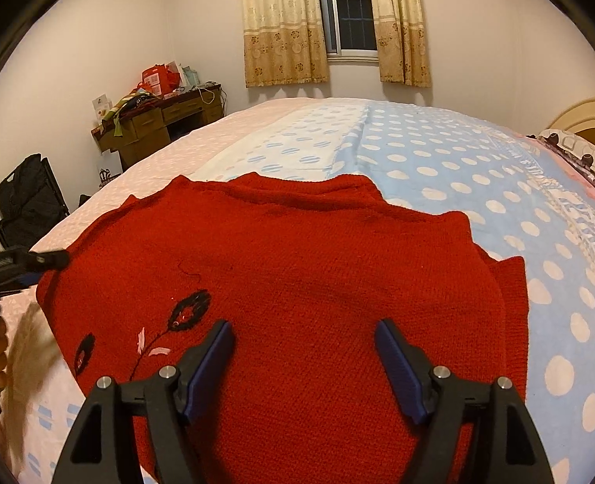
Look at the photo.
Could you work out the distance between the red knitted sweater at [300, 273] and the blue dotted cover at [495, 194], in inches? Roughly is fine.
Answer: 12
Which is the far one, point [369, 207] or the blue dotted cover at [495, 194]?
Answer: blue dotted cover at [495, 194]
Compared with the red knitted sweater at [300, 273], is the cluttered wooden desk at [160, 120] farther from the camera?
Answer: Yep.
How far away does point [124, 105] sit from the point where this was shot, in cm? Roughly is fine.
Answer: 118
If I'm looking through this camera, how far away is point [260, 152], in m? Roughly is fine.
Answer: 0.40
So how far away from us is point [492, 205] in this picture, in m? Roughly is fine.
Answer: 0.22
